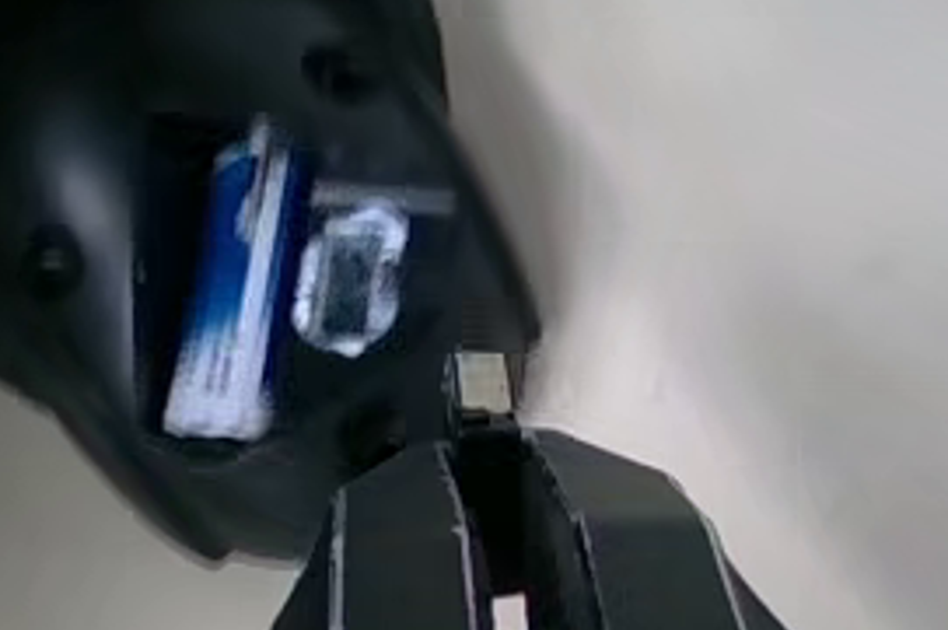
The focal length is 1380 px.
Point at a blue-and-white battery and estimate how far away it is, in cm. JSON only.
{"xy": [222, 383], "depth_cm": 16.3}
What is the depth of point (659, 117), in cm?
19.0
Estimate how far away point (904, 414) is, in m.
0.17
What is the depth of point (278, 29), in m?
0.17
